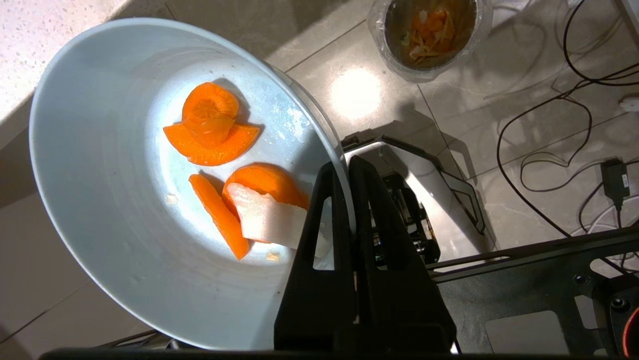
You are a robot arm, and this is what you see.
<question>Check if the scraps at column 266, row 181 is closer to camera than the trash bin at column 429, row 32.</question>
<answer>Yep.</answer>
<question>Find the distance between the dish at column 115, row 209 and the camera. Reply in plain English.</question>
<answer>Roughly 13.6 centimeters from the viewpoint.</answer>
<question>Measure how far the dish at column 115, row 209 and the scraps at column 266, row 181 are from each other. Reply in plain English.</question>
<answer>They're about 6.6 centimeters apart.</answer>
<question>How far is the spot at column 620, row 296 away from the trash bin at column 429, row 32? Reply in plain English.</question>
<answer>Around 85.8 centimeters.</answer>
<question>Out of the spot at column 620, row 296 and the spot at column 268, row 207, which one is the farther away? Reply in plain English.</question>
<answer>That would be the spot at column 620, row 296.</answer>
